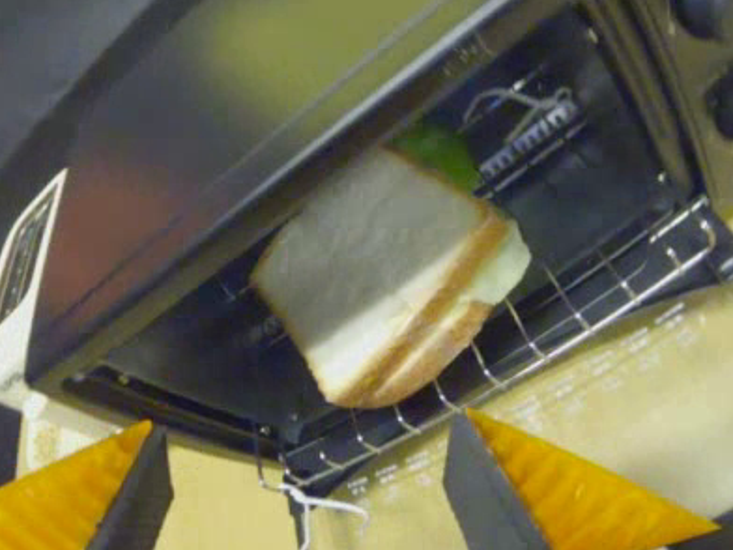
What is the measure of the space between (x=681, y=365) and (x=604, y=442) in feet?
0.172

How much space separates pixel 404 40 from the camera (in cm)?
16.9

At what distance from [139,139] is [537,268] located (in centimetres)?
20.6

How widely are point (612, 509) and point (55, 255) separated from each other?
26.1cm

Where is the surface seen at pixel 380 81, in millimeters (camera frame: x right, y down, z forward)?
(5, -64, 167)

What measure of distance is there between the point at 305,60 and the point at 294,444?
0.730 feet

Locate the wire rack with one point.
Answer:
(589,296)

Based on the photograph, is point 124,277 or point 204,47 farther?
point 204,47

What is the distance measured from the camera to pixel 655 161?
22.9cm

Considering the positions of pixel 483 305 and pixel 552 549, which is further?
pixel 483 305

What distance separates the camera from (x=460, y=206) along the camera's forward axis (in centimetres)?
23.6

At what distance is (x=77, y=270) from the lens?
0.234 meters

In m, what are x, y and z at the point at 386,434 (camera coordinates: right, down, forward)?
(0.011, 0.090, 0.284)

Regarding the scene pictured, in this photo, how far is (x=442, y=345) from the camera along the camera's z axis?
0.241m

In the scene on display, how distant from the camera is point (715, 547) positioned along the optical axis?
3.00 inches

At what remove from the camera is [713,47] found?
0.174m

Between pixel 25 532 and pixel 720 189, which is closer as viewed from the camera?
pixel 25 532

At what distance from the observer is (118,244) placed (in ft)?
0.723
